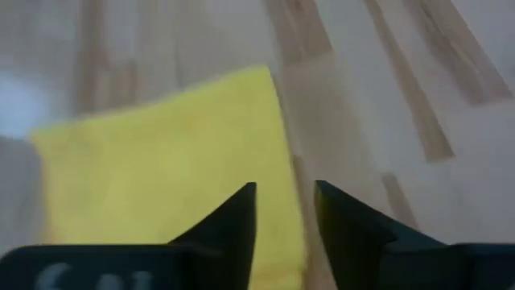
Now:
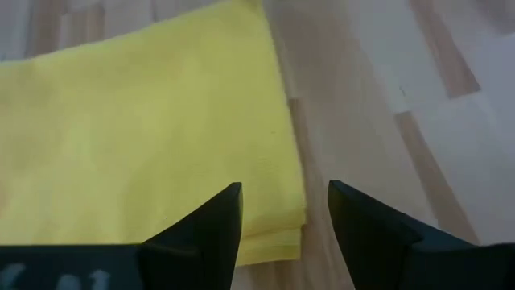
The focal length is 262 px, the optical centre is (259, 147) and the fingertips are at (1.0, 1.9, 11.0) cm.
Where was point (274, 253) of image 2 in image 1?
out of view
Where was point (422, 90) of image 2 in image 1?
[405, 155]
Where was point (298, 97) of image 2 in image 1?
[300, 155]
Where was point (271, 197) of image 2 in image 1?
[276, 247]
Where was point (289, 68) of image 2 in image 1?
[294, 134]
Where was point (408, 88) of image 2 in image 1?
[393, 152]
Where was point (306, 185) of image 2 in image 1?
[306, 236]
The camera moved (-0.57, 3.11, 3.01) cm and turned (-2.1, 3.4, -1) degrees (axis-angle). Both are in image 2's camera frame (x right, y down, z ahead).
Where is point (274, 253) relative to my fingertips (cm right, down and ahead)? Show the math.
In image 1: out of view, so can't triangulate
Depth by eye ≈ 12.8 cm
Right of the camera = (x − centre x) × depth / focal length = (274 − 259) × 12.8 / 262 = 0.7 cm
Down from the camera = (y − centre y) × depth / focal length = (253 − 147) × 12.8 / 262 = 5.2 cm
From the fingertips = (right, down, depth) − fingertips = (0.7, 5.2, 12.8) − (1.0, 1.9, 11.0) = (-0.3, 3.3, 1.8) cm
If I closed now, would that point be between the fingertips? no
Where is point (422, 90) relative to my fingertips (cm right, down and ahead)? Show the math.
In image 1: (405, 155)
Lens distortion: small
Corrected for the turn = (405, 155) rotated by (2.1, -3.4, 1) degrees = (385, 148)
Shift in y = 148 − 90 = 58 px
Pixels from centre = 148 − 147 = 1 px
Depth = (focal length × move down − pixels from centre × move ahead) / shift = (262 × 3.11 − 1 × 3.01) / 58 = (814.82 − 3.01) / 58 = 811.81 / 58 = 14.0 cm
Right of the camera = (x − centre x) × depth / focal length = (422 − 259) × 14.0 / 262 = 8.7 cm
Down from the camera = (y − centre y) × depth / focal length = (90 − 147) × 14.0 / 262 = -3.0 cm
From the fingertips = (right, down, depth) − fingertips = (8.7, -3.0, 14.0) − (1.0, 1.9, 11.0) = (7.7, -4.9, 3.0) cm
If I closed now, would that point be between the fingertips? no
